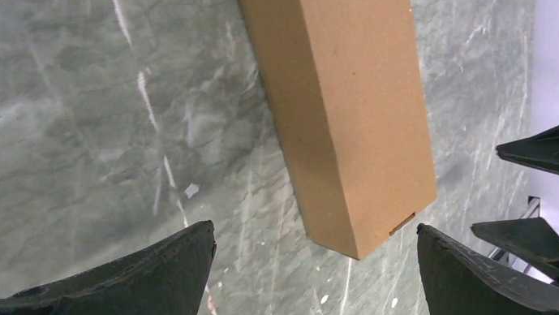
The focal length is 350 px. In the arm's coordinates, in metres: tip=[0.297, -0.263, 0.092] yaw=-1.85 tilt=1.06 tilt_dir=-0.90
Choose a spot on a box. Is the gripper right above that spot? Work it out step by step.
Box: pixel (335, 46)
Where the gripper would land: (220, 208)
Offset right in the image ≈ 0.035 m
Offset up in the image ≈ 0.087 m
Image right, in the arm's axes = (cos(yaw), sin(yaw)) = (cos(-1.85), sin(-1.85)) = (-0.276, -0.961)
Image up, in the arm's axes = (-sin(yaw), cos(yaw)) = (0.961, -0.276)
Move = offset right × image right + offset up × image up = 0.035 × (-0.276, -0.961) + 0.087 × (0.961, -0.276) = (0.074, -0.058) m
Goal = tip + move = (0.297, -0.263) + (0.074, -0.058) = (0.371, -0.321) m
Distance to move = √(0.074² + (-0.058)²) = 0.094 m
Lined up (within 0.02 m)? 0.094 ≥ 0.02, so no
